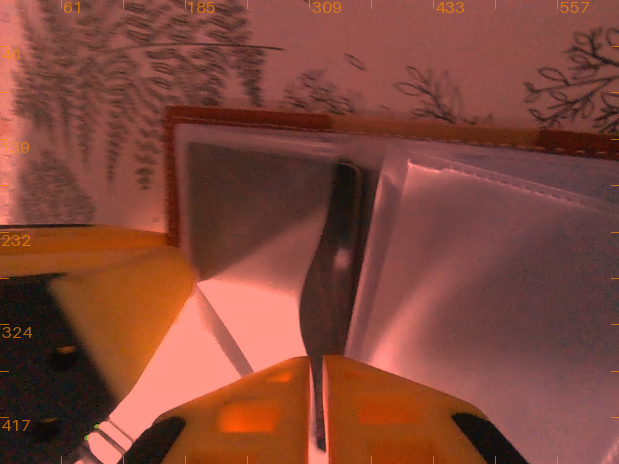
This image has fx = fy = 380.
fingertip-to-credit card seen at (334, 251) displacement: 5 mm to the right, 25 mm up, 19 mm forward
